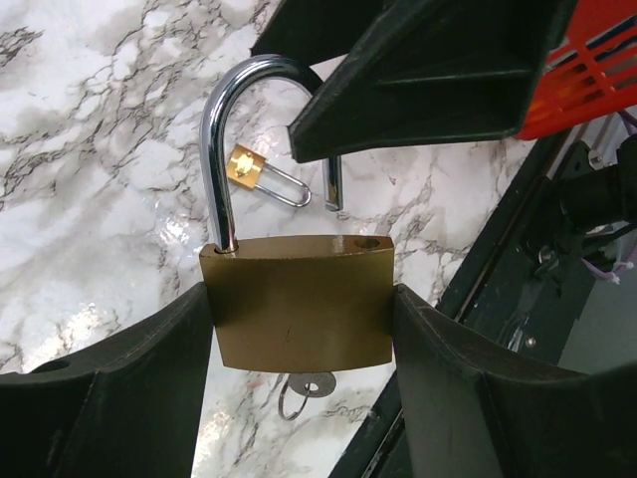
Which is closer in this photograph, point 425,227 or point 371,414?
point 371,414

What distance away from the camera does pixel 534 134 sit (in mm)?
437

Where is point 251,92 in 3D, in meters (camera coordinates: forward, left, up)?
(0.333, 0.060, 0.130)

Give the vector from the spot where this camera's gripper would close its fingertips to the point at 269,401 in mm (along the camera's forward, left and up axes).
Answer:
(140, 32, -99)

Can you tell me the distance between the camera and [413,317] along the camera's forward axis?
109mm

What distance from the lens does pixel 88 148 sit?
0.273 m

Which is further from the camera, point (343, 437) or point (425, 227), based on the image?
point (425, 227)

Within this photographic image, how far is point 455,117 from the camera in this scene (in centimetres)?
14.0

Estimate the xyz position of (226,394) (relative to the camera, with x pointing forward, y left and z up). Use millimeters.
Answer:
(278, 68, -108)

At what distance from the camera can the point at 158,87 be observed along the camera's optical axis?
302 millimetres

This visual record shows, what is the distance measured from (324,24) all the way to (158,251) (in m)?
0.190

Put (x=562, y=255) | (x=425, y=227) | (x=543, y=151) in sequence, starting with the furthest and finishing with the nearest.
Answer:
(x=543, y=151) > (x=562, y=255) > (x=425, y=227)

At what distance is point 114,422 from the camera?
0.235 feet

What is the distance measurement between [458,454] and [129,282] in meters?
0.250

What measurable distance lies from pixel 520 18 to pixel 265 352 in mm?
137

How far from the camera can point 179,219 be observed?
0.947ft

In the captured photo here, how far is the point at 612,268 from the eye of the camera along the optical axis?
0.481 m

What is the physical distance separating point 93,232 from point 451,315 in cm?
31.2

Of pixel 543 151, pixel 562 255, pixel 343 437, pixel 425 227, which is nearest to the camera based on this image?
pixel 343 437

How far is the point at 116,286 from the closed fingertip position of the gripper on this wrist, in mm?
175

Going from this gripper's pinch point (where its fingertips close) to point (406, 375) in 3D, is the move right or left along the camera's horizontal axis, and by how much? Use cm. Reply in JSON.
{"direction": "right", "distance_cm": 3.2}

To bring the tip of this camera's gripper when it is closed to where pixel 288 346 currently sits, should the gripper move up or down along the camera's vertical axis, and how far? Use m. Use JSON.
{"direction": "down", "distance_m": 0.018}

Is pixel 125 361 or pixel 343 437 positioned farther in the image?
pixel 343 437

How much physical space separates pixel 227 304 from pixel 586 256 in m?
0.482

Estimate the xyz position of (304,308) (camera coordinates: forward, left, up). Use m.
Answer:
(0.134, 0.006, -0.022)

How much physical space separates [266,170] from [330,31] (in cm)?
16.4

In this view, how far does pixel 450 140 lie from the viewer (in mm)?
139
